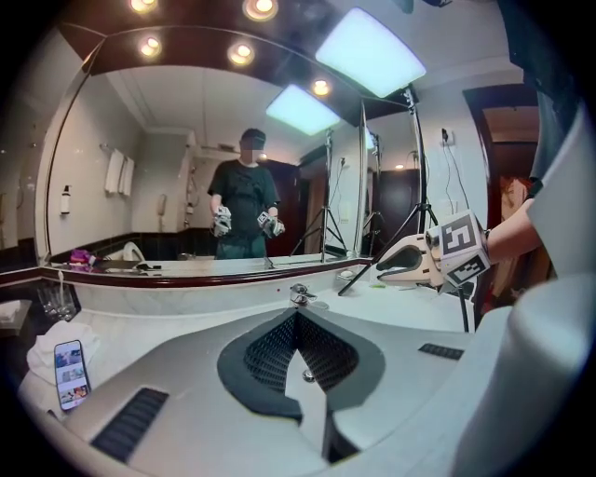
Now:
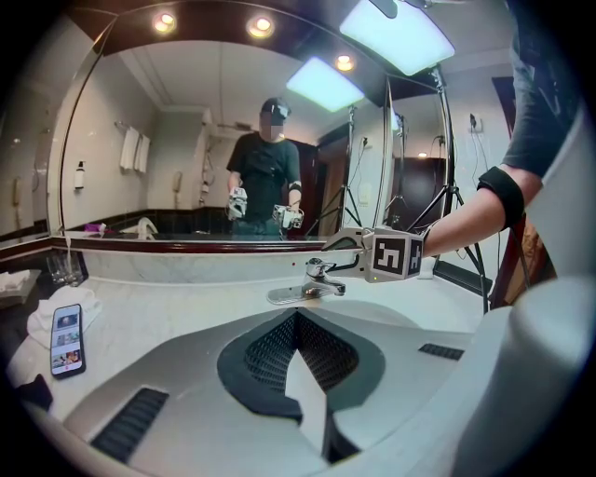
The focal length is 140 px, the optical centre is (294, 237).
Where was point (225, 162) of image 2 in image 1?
[207, 186]
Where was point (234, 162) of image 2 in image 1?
[215, 186]
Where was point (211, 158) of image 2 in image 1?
[195, 180]
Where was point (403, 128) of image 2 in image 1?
[378, 146]
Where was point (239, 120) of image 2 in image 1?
[222, 142]
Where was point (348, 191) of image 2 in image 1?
[328, 211]
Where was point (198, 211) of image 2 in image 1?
[183, 234]
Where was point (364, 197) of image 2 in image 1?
[344, 215]
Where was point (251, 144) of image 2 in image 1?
[233, 168]
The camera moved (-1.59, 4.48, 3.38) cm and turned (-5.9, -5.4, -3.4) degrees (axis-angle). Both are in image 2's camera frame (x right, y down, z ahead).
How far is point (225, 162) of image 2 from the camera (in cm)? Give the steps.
In image 1: (207, 186)
Lens distortion: too large to triangulate
Depth by eye ≈ 167.2 cm
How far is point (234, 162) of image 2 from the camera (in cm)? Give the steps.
In image 1: (215, 186)
Lens distortion: too large to triangulate
Depth by eye ≈ 88.4 cm
